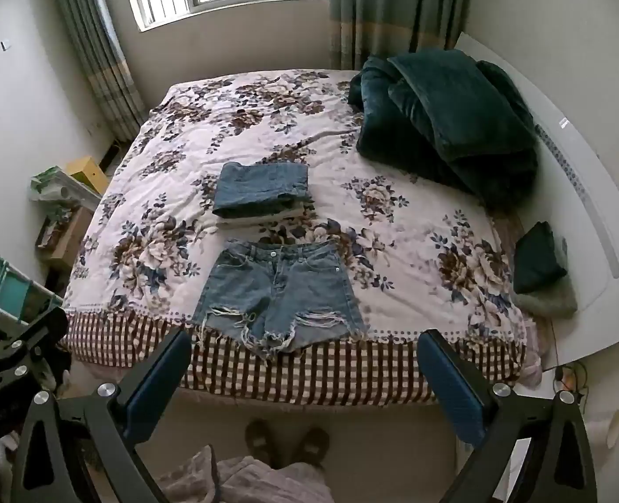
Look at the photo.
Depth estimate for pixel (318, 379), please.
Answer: Looks like 0.629 m.
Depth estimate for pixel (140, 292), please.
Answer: Looks like 0.743 m.
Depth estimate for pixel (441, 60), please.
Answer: Looks like 0.872 m.
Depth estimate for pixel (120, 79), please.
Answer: Looks like 1.383 m.
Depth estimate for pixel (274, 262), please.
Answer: Looks like 0.795 m.
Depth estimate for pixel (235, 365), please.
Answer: Looks like 0.642 m.
